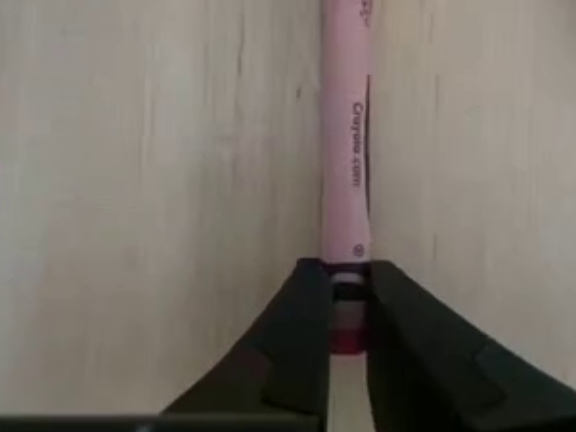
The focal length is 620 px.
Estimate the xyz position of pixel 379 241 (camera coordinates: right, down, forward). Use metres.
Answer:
(0.016, 0.004, 0.108)

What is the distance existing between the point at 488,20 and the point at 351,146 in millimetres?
36

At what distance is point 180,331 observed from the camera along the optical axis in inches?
4.28

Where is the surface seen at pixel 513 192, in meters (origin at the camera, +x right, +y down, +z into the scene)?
(0.040, -0.004, 0.109)

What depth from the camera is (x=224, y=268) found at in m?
0.109

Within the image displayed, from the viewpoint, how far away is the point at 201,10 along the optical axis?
0.353 ft

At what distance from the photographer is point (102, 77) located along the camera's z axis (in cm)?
10.7

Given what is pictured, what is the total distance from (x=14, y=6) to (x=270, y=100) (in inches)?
1.89

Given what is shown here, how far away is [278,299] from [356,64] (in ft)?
0.135

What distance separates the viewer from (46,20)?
0.107 m

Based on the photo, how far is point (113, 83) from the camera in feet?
0.353

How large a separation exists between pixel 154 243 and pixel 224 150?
20 mm

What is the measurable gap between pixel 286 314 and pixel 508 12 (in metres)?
0.068

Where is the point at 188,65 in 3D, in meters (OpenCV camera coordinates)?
(-0.017, -0.026, 0.108)

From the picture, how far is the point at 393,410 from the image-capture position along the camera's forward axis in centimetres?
8.7

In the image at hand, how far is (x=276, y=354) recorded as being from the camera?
71 millimetres

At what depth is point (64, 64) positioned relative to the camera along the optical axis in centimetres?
10.7

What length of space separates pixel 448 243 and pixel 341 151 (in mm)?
26
